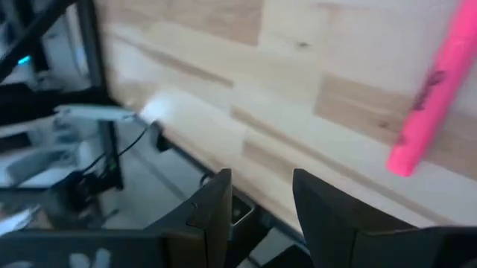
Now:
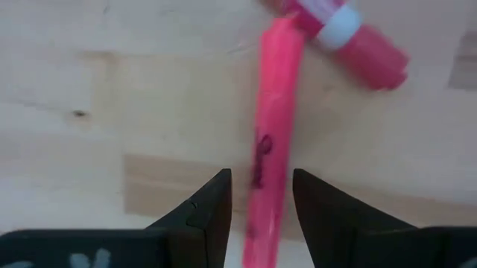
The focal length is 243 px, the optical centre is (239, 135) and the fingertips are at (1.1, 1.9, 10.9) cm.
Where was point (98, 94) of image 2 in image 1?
[319, 33]
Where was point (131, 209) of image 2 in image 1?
[319, 112]
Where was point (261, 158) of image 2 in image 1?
[427, 88]
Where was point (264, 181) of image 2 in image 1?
[425, 105]
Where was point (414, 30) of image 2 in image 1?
out of view
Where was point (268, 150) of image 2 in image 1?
[436, 82]
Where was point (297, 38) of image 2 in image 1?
out of view
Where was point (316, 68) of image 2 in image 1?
out of view
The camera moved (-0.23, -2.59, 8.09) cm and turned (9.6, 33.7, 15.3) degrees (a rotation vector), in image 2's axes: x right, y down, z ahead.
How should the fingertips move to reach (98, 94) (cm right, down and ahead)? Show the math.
In image 1: (319, 33)
Lens distortion: small
Without the rotation = (319, 33) rotated by (-9.6, -33.7, -15.3) degrees = (149, 80)
Shift in x = 149 − 98 = 51 px
Pixels from centre = 149 − 239 = -90 px
Depth = (focal length × move right − pixels from centre × move ahead) ÷ shift = (243 × (-0.23) − (-90) × 8.09) ÷ 51 = (-55.89 − (-728.1)) ÷ 51 = 672.21 ÷ 51 = 13.2 cm
Right of the camera ≈ -7.8 cm
Down from the camera ≈ -2.3 cm
From the fingertips = (right, down, depth) − fingertips = (-7.8, -2.3, 13.2) − (1.1, 1.9, 10.9) = (-8.9, -4.2, 2.3) cm
Is that point where the fingertips would close? no
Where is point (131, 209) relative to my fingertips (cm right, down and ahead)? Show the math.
In image 1: (319, 112)
Lens distortion: small
Without the rotation = (319, 112) rotated by (-9.6, -33.7, -15.3) degrees = (170, 153)
Shift in y = 153 − 209 = -56 px
Pixels from centre = 153 − 135 = 18 px
Depth = (focal length × move down − pixels from centre × move ahead) ÷ shift = (243 × (-2.59) − 18 × 8.09) ÷ (-56) = (-629.37 − 145.62) ÷ (-56) = -774.99 ÷ (-56) = 13.8 cm
Right of the camera = (x − centre x) × depth ÷ focal length = (131 − 239) × 13.8 ÷ 243 = -6.1 cm
Down from the camera = (y − centre y) × depth ÷ focal length = (209 − 135) × 13.8 ÷ 243 = 4.2 cm
From the fingertips = (right, down, depth) − fingertips = (-6.1, 4.2, 13.8) − (1.1, 1.9, 10.9) = (-7.2, 2.3, 2.9) cm
Is that point where the fingertips would close? no
